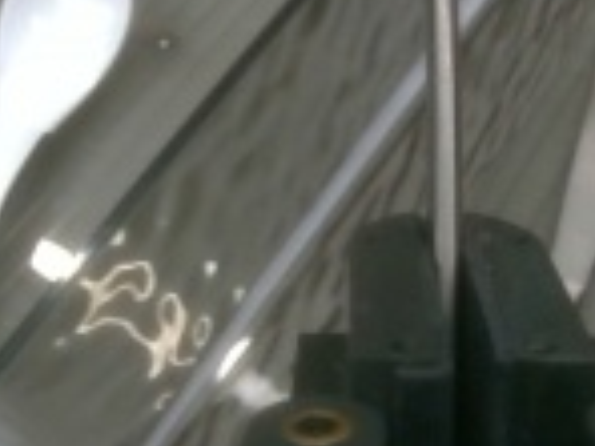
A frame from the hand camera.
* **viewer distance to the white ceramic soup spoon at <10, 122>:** 261 mm
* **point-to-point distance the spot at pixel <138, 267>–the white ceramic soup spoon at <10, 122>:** 102 mm
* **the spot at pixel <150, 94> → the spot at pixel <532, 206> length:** 124 mm
